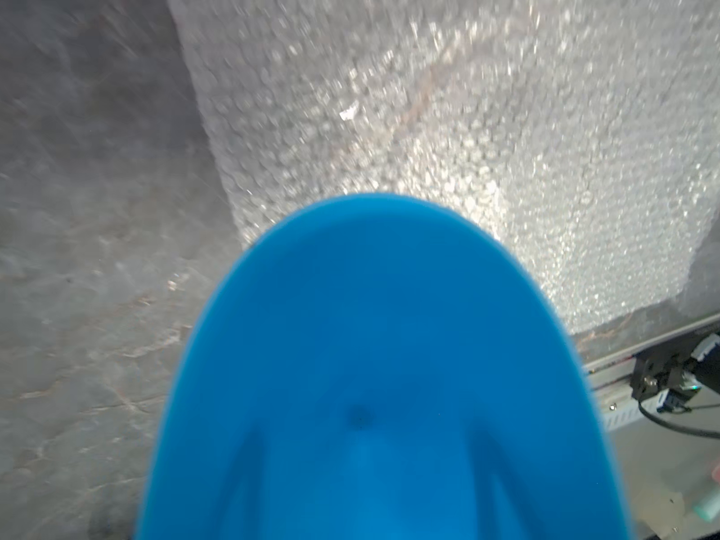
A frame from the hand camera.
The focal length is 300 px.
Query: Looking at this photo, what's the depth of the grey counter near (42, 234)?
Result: 0.163 metres
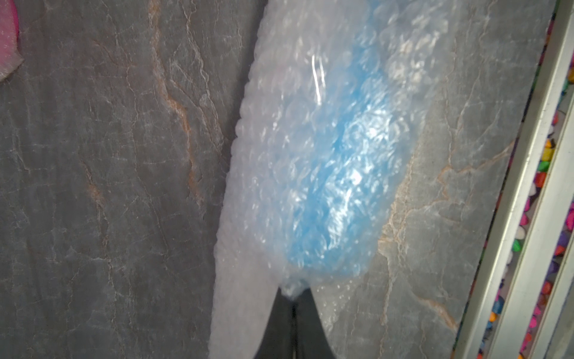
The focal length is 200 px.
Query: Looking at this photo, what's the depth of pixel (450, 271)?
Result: 0.162 metres
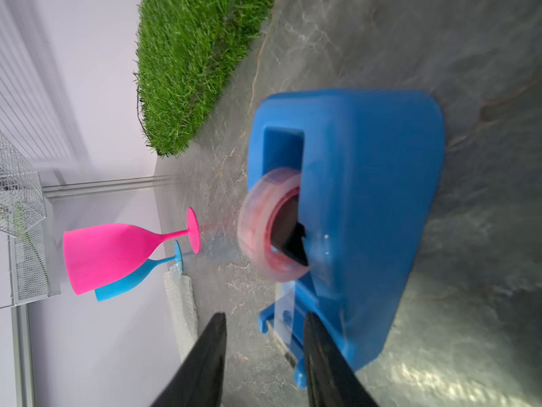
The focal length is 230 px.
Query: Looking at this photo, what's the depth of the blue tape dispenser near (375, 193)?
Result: 0.068 metres
